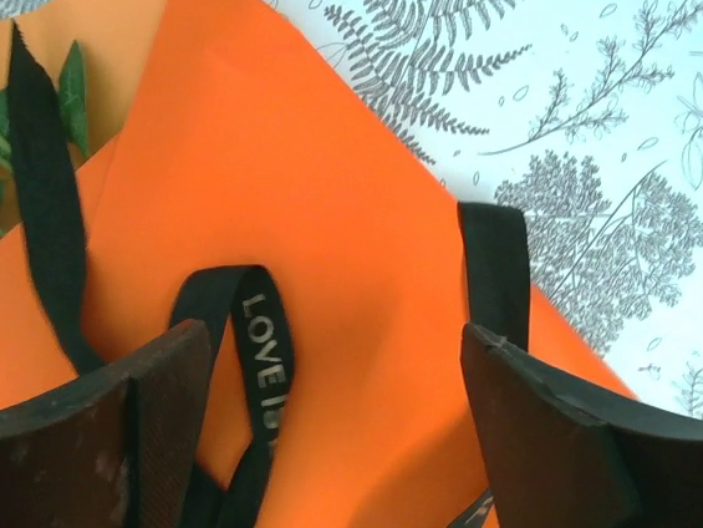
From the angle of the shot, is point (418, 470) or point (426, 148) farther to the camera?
point (426, 148)

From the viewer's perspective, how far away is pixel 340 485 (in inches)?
7.47

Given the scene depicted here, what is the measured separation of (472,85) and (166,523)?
8.40 inches

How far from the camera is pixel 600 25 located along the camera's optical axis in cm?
22.5

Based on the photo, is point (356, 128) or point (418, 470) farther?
point (356, 128)

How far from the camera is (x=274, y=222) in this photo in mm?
205

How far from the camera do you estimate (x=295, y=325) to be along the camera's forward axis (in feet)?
0.657

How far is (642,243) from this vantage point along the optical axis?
220mm

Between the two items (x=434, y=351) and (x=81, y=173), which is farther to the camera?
(x=81, y=173)

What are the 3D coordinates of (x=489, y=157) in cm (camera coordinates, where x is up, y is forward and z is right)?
(4.9, 23.0, 6.4)

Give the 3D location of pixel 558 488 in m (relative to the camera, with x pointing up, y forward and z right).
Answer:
(-0.039, 0.085, 0.036)

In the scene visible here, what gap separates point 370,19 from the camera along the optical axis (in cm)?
23.9

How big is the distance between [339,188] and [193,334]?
0.317ft

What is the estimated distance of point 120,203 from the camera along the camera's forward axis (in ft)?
0.673

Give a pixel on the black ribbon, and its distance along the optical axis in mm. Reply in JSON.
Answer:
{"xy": [261, 346], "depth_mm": 197}

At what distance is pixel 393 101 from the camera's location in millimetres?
236

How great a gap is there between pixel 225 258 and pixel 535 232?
5.49 inches

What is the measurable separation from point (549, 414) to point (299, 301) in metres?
0.127
